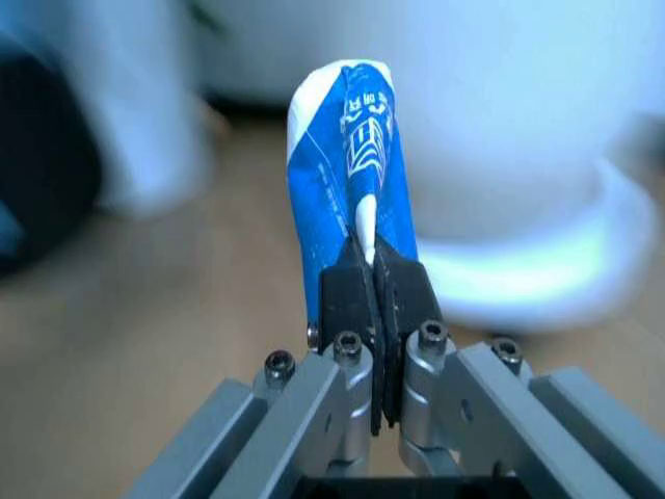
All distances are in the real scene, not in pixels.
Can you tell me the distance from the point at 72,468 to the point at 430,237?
1.392 feet

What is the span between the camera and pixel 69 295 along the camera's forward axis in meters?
0.548

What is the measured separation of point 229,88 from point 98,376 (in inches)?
30.64

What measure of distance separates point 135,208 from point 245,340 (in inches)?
16.43

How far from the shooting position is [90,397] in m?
0.409

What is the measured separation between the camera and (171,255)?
613 mm

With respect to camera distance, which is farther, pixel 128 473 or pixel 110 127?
pixel 110 127

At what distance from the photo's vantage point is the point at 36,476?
34.7 cm

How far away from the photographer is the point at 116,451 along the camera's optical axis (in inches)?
14.12

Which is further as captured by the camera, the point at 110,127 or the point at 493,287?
the point at 110,127

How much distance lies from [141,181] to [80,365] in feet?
1.115

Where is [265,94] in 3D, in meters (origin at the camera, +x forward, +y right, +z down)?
(1.020, -0.194, -0.359)

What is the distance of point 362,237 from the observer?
136 mm

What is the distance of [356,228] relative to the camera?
140 mm

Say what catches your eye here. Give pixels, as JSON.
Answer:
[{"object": "blue-white wrapper", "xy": [348, 165]}]

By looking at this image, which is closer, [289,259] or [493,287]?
[493,287]

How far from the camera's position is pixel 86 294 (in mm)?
548

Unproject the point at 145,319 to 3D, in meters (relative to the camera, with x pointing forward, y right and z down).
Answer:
(0.497, -0.272, 0.075)
